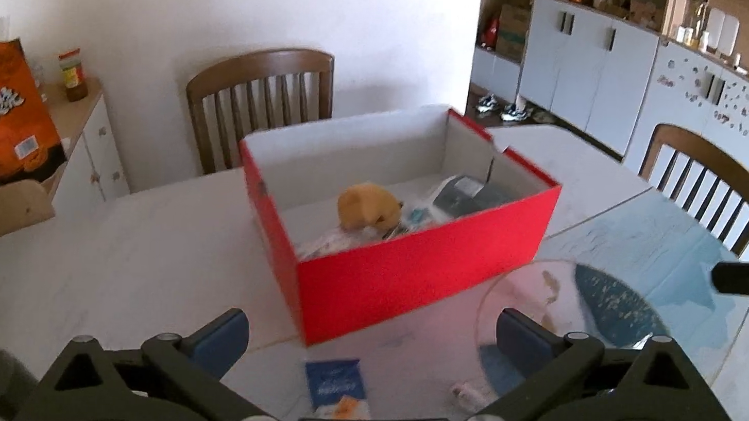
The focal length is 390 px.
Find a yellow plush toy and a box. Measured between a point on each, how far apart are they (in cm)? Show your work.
Yellow plush toy: pixel (367, 205), depth ≈ 36.9 cm
Box: pixel (298, 168), depth ≈ 44.8 cm
Gap in the image plane ≈ 9.5 cm
Depth gap = 44.8 - 36.9 = 7.9 cm
Distance = √(gap in the image plane² + depth gap²) = √(9.5² + 7.9²) = 12.4 cm
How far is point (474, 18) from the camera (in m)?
1.26
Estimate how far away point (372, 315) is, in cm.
33.5
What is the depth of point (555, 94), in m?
2.35
